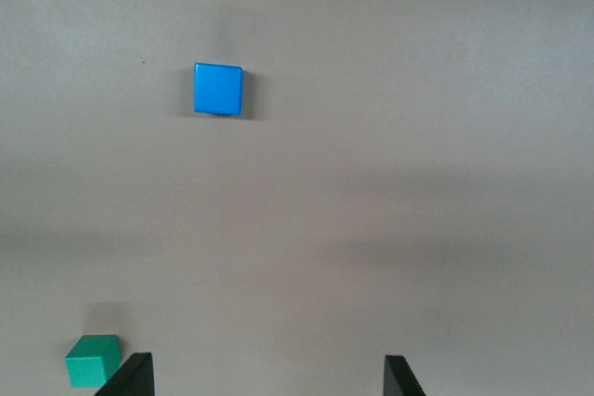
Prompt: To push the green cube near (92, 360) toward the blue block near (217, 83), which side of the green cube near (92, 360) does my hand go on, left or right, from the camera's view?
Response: Left.

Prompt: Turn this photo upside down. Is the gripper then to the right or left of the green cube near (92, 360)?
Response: Left.

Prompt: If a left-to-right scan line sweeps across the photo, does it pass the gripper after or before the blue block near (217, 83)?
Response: After.

